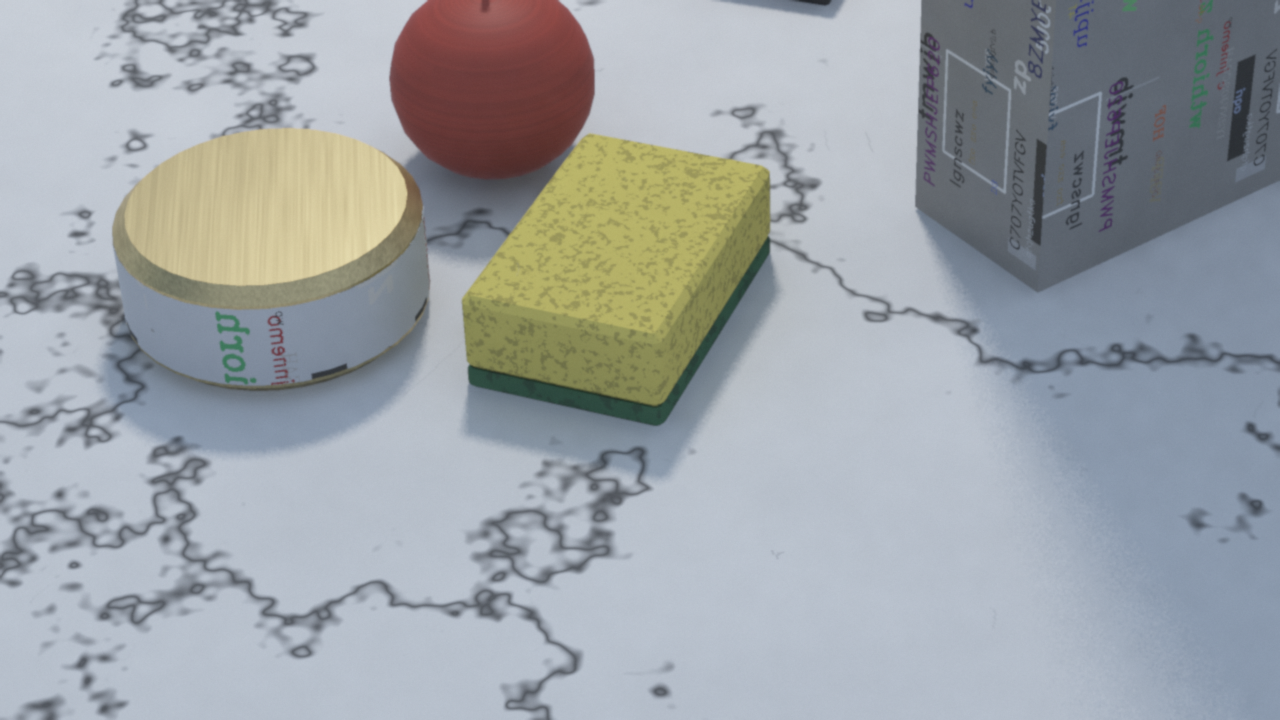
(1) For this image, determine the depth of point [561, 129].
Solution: 83.1 centimetres.
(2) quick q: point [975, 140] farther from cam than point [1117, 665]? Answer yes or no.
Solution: Yes.
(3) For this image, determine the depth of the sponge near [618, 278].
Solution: 76.0 centimetres.
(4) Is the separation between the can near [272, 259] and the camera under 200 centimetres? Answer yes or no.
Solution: Yes.
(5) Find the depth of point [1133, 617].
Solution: 69.2 centimetres.
